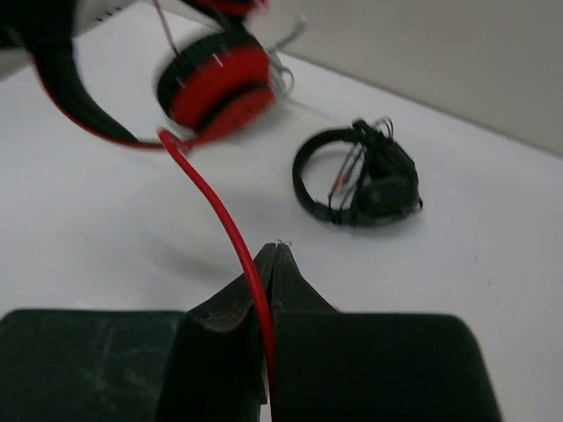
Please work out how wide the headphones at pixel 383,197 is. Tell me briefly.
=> Close to 16.5cm.
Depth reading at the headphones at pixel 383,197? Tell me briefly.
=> Around 44.1cm.
